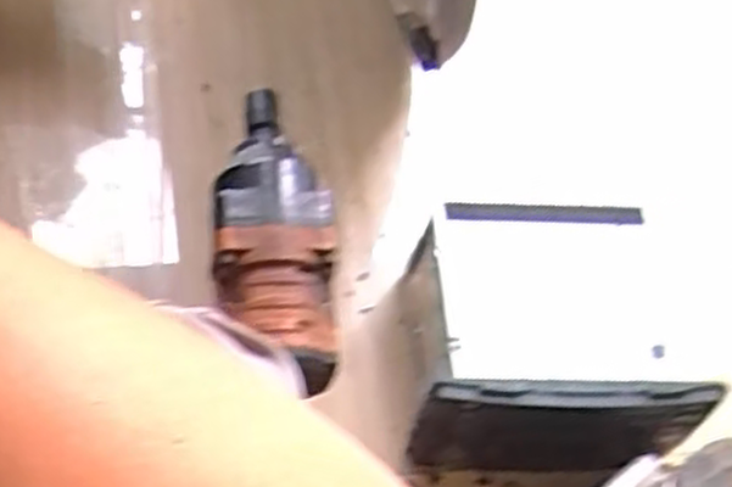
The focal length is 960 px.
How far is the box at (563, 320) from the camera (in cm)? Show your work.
Edge pixels: (420, 381), (725, 383)
Physical size ≈ 24.2 cm
Size in pixels = sqrt((725 - 420)^2 + (383 - 381)^2) = 305 px
Distance = focal length * physical size / size in pixels = 960 * 24.2 / 305 = 76.2 cm
